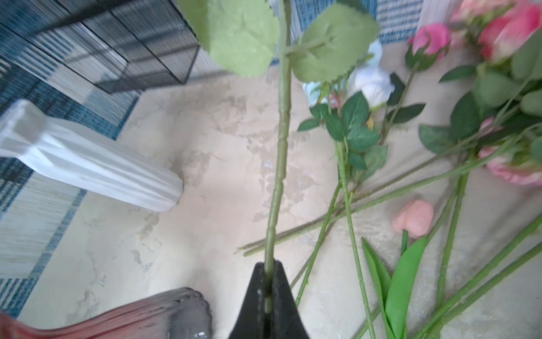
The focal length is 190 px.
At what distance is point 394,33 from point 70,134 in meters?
0.550

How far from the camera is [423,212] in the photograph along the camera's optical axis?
0.211m

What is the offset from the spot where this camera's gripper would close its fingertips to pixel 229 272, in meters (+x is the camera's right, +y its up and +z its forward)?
(-0.059, -0.102, 0.202)

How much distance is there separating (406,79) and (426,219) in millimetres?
219

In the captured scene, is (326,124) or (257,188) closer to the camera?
(326,124)

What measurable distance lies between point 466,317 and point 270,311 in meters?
0.243

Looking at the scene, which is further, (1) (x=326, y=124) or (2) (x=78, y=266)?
(2) (x=78, y=266)

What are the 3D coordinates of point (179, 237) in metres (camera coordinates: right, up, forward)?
(-0.168, -0.124, 0.361)

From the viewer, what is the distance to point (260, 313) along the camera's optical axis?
0.064 metres

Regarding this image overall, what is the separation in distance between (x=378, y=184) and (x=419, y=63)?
180mm

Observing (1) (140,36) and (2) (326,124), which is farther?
(1) (140,36)

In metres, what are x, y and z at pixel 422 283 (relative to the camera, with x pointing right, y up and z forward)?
(0.171, -0.120, 0.210)

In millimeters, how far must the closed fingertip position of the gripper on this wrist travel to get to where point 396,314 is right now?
186

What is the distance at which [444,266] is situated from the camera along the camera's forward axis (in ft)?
0.665

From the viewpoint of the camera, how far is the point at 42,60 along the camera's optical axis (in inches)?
20.31

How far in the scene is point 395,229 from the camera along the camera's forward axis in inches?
8.88

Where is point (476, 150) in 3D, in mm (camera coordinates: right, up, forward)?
(244, 19, 222)

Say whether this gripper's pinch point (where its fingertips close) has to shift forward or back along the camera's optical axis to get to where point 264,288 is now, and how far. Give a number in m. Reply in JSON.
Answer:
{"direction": "back", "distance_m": 0.017}

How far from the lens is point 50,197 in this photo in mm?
548

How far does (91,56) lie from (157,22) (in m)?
0.331

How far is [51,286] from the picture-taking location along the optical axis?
45.3 cm

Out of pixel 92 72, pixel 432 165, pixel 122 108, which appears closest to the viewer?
pixel 432 165

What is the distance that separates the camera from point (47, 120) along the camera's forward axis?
238mm

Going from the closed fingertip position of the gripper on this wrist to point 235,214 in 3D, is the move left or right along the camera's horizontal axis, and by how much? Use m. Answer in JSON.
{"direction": "left", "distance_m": 0.055}

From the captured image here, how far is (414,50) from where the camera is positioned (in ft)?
0.927

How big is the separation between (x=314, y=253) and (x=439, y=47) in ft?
1.052

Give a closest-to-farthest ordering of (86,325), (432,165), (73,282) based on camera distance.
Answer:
1. (86,325)
2. (432,165)
3. (73,282)
